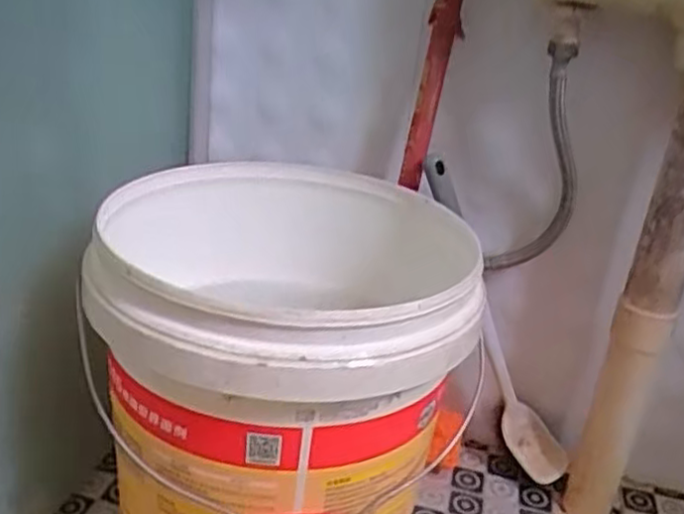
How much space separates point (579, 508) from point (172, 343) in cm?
51.9

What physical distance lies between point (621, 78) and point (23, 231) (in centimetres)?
60.3

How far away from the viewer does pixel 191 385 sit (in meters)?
0.443

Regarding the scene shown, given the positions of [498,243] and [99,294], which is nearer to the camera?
[99,294]

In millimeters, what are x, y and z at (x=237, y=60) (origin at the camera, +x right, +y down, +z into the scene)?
(-99, -186, 681)

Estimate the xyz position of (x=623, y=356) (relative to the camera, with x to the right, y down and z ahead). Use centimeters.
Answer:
(27.0, 9.6, 69.0)

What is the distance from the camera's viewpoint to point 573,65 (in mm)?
681

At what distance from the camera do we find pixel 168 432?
0.491m

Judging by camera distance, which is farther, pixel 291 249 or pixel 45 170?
pixel 291 249

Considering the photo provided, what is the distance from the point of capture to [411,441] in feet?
1.720

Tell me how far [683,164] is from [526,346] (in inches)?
13.57

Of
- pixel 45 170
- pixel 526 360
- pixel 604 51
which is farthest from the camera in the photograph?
pixel 526 360

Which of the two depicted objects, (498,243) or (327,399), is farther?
(498,243)

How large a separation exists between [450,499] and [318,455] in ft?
1.076

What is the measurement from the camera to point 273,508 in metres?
0.497

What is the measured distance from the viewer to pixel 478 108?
2.251ft

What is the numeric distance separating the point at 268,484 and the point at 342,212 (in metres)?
0.306

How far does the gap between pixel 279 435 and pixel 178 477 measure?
0.293 feet

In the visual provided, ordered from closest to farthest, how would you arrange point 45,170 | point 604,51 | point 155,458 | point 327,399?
point 327,399
point 155,458
point 45,170
point 604,51

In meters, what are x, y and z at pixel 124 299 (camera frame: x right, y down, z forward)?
(-0.137, 0.027, 0.453)

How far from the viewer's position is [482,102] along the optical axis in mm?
685

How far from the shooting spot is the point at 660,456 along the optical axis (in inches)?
31.64

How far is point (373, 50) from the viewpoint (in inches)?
29.83
